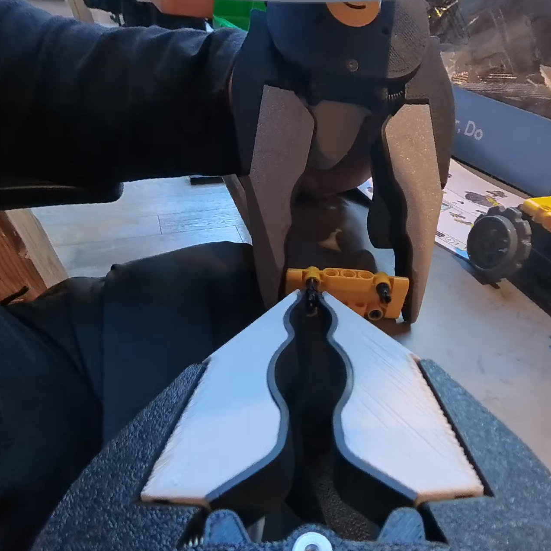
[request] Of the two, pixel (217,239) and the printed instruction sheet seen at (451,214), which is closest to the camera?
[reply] the printed instruction sheet seen at (451,214)
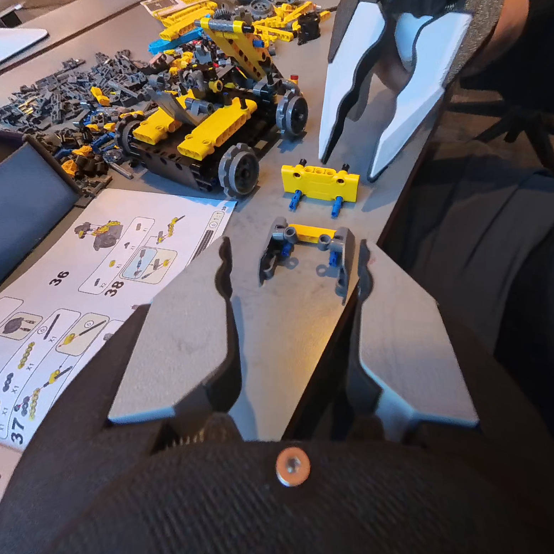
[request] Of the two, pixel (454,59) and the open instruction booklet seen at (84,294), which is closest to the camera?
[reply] pixel (454,59)
